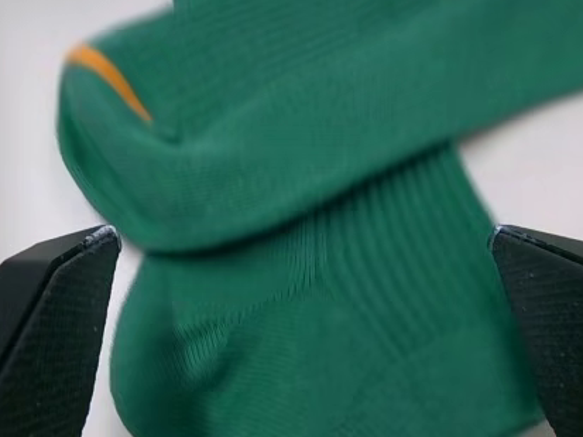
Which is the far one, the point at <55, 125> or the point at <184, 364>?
the point at <55, 125>
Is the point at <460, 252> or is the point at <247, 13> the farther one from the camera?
the point at <247, 13>
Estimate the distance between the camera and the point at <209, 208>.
5.3 inches
